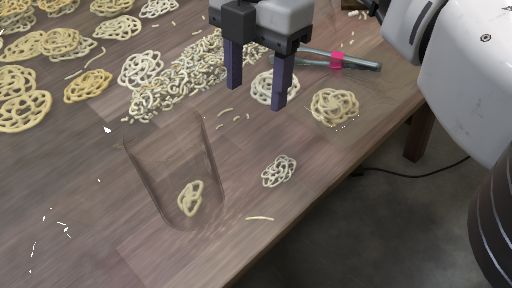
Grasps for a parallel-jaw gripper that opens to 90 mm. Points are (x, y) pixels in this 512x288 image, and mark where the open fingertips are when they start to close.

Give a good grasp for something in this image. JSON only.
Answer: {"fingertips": [[267, 162], [294, 186]]}

